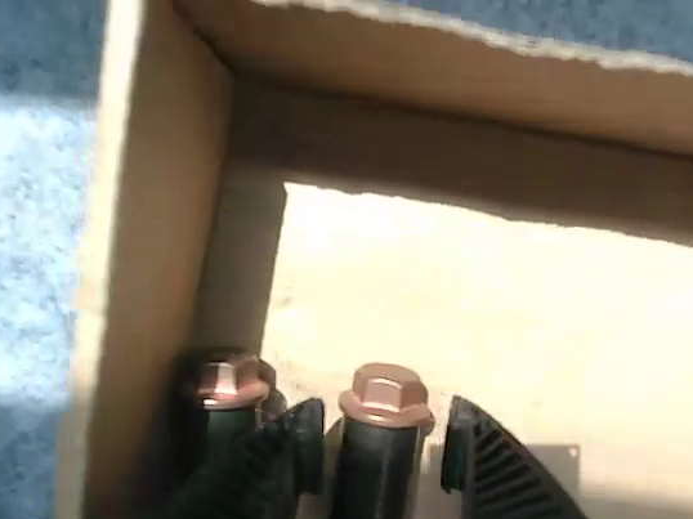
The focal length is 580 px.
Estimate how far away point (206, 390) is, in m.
0.122
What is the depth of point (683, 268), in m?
0.141
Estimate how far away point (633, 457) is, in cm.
14.7
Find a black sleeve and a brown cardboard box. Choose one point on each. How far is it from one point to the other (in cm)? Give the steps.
Black sleeve: at (376, 484), depth ~ 11.7 cm
Brown cardboard box: at (152, 256), depth ~ 10.3 cm
Gap across the image ~ 6.0 cm
Depth gap = 11.7 - 10.3 = 1.4 cm
Straight-line distance = sqrt(gap across the image**2 + depth gap**2) = sqrt(6.0**2 + 1.4**2) = 6.2 cm
